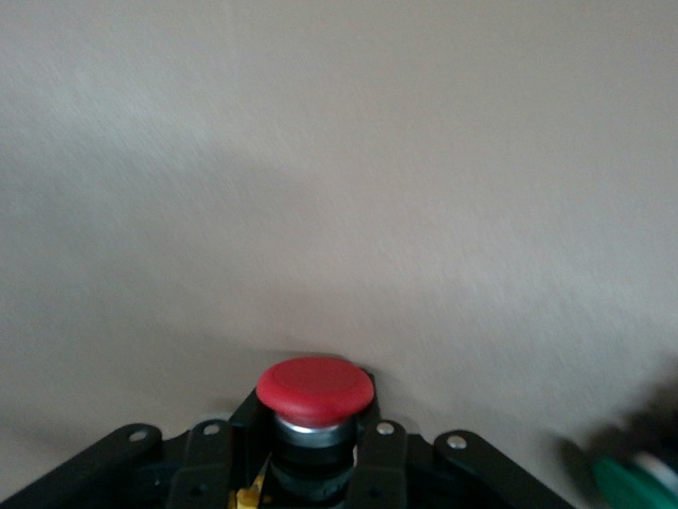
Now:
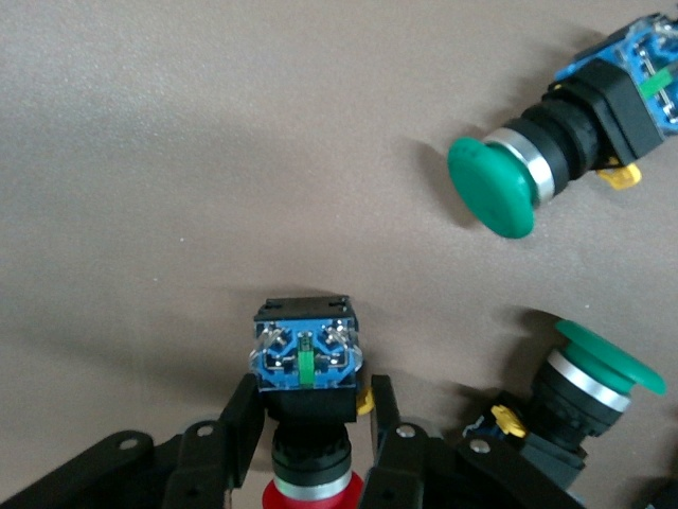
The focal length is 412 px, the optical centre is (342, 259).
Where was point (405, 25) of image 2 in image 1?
[554, 344]
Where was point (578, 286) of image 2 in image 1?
out of view
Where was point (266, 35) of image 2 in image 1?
[429, 347]
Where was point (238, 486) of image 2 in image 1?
on the gripper
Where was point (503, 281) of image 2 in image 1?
out of view
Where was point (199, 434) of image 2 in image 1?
on the gripper
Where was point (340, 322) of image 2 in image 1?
out of view
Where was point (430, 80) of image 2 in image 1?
[574, 391]
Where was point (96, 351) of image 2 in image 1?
out of view
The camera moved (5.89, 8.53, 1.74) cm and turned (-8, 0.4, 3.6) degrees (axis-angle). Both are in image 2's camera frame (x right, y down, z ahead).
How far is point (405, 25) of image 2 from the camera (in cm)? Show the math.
Match in image 1: (554, 344)
Lens distortion: small
Without the rotation = (554, 344) rotated by (8, -0.4, -3.6) degrees = (550, 272)
Shift in y = 272 - 25 = 247 px
Pixels from centre = 272 - 259 = 13 px
Depth = (focal length × move down - pixels from centre × move ahead) / shift = (412 × 8.53 - 13 × 1.74) / 247 = (3514.36 - 22.62) / 247 = 3491.74 / 247 = 14.1 cm
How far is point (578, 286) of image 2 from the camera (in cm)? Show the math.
Match in image 1: out of view, so can't triangulate
Depth by eye ≈ 15.9 cm
